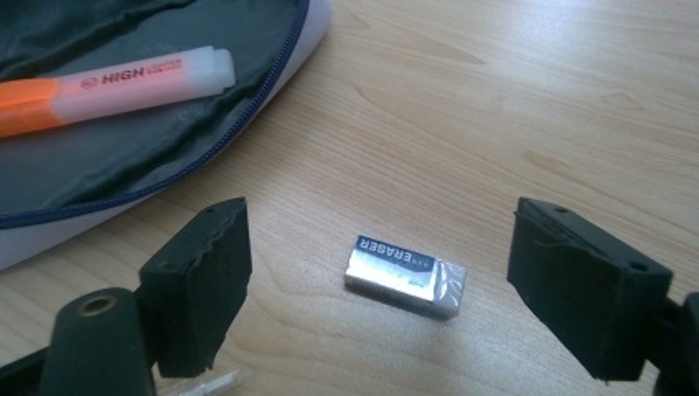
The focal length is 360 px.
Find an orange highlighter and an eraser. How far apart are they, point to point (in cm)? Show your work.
Orange highlighter: at (45, 103), depth ≈ 15.9 cm
Eraser: at (399, 274), depth ≈ 13.4 cm
Offset across the image ≈ 17.0 cm
Depth offset = 15.9 - 13.4 = 2.5 cm
Total distance = sqrt(offset across the image^2 + depth offset^2) = sqrt(17.0^2 + 2.5^2) = 17.2 cm
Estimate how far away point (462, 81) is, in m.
0.195
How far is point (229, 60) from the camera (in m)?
0.173
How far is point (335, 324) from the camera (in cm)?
13.6
